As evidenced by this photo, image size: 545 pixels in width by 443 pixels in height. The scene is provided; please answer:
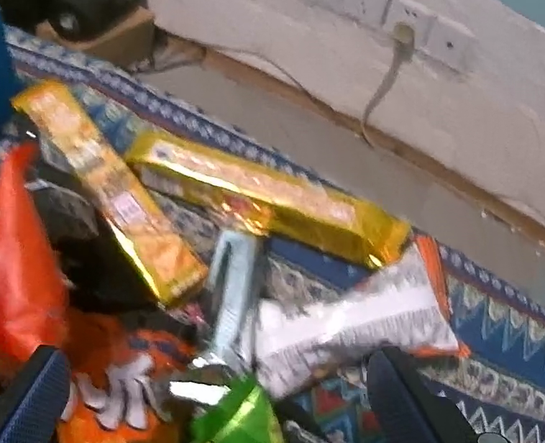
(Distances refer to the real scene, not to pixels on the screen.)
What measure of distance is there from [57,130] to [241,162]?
14.2 cm

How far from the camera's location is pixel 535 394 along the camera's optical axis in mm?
292

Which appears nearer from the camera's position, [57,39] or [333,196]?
[333,196]

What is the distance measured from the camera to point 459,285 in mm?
321

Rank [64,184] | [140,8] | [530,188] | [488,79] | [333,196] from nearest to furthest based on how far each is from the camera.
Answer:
[64,184] < [333,196] < [488,79] < [530,188] < [140,8]

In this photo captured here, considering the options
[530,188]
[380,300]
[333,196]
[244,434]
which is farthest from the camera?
[530,188]

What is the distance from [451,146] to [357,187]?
0.221 m

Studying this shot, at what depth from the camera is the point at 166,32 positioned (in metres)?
1.010

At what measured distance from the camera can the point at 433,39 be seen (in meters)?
0.723

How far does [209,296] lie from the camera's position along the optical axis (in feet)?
0.888

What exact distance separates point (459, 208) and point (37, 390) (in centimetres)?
92.8

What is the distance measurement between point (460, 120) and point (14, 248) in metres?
0.840

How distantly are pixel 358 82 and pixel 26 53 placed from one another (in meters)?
0.651

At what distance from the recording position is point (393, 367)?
102 millimetres

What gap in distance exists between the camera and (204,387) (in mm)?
233

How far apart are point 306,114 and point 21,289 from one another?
874mm

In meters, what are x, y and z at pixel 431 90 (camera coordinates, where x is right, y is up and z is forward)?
(0.311, 0.253, 0.798)

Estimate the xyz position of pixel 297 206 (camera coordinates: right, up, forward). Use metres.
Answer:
(0.017, 0.011, 0.307)

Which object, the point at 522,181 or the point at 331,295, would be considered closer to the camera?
the point at 331,295

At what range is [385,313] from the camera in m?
0.248

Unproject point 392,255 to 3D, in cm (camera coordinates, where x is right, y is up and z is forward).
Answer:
(8.6, -2.4, 31.1)

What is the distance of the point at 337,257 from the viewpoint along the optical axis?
1.093ft

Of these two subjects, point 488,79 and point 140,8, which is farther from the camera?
point 140,8
